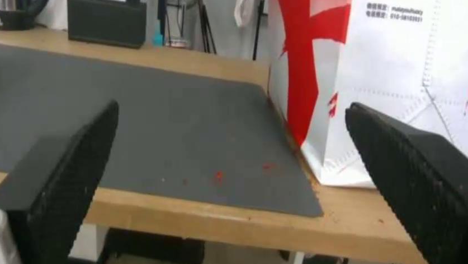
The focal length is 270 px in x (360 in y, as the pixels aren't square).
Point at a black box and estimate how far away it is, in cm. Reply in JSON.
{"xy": [97, 19], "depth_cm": 77.2}
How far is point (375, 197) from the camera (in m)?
0.31
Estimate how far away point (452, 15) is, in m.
0.27
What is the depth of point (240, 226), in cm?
25.4
